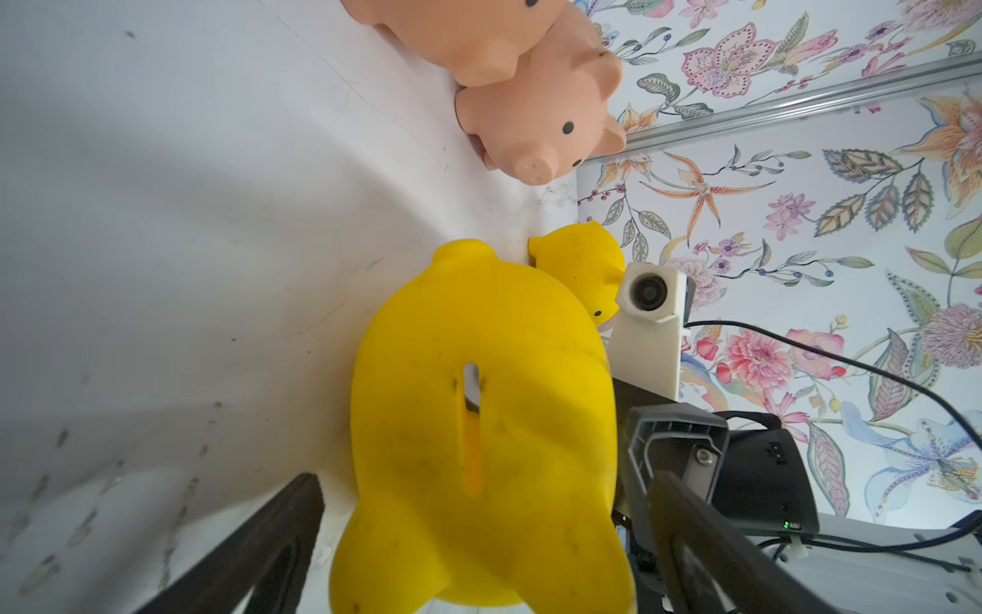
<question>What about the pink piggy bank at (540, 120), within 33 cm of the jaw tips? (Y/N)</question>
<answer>Y</answer>
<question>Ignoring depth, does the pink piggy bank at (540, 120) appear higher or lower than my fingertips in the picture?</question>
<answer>higher</answer>
